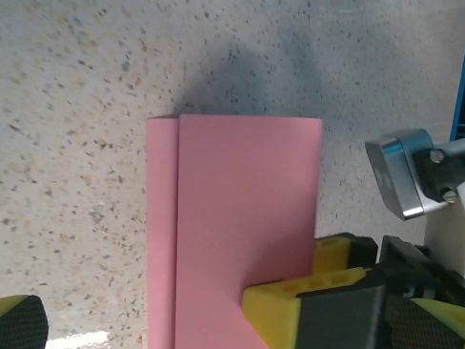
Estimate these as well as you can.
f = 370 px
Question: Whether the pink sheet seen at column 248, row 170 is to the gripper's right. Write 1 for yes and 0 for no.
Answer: 1

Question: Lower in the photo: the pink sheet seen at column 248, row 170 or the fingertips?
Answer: The fingertips

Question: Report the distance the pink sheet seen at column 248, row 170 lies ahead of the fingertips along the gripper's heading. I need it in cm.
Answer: About 10.0 centimetres

